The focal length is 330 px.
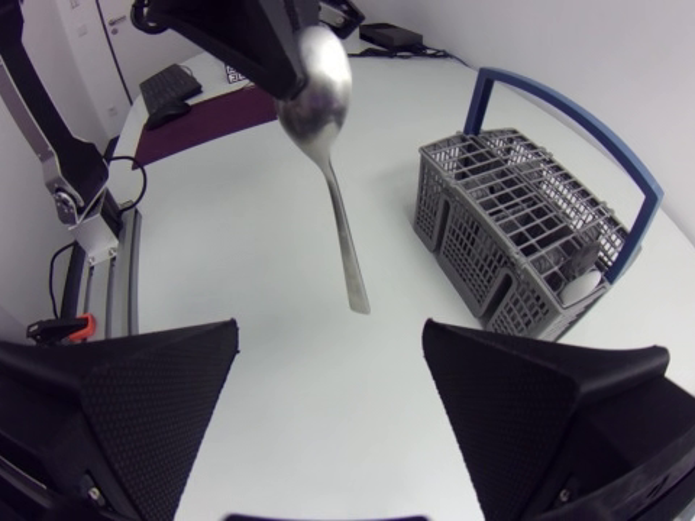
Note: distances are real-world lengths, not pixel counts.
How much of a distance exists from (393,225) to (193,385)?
1.201ft

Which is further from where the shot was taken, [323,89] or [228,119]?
[228,119]

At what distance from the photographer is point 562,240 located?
0.763ft

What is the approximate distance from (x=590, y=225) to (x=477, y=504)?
0.268m

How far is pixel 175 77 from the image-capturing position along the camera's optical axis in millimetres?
862

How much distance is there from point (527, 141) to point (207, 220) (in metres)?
0.440

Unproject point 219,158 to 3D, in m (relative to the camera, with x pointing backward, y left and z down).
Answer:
(-0.546, 0.232, -0.184)

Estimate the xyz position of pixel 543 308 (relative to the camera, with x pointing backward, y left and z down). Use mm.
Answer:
(-218, -150, 39)

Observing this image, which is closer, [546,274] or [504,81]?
[546,274]

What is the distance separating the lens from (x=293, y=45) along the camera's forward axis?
86mm

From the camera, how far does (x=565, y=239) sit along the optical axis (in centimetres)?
23.3

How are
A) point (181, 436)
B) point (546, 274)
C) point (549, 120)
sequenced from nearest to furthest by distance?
point (181, 436) → point (546, 274) → point (549, 120)

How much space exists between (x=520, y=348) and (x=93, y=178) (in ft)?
1.468

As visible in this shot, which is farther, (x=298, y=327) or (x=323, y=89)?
(x=298, y=327)

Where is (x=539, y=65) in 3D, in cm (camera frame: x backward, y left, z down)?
(-58.5, -46.5, -45.5)

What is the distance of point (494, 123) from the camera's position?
579 millimetres

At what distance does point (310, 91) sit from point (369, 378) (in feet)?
0.866

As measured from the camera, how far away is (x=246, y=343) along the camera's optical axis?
0.326 meters

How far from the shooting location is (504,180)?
0.283 m

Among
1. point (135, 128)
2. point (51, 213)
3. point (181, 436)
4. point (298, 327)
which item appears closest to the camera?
point (181, 436)

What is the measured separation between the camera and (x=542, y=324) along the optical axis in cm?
22.4

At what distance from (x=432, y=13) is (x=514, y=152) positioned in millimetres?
855

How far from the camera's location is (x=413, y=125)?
1.889 feet
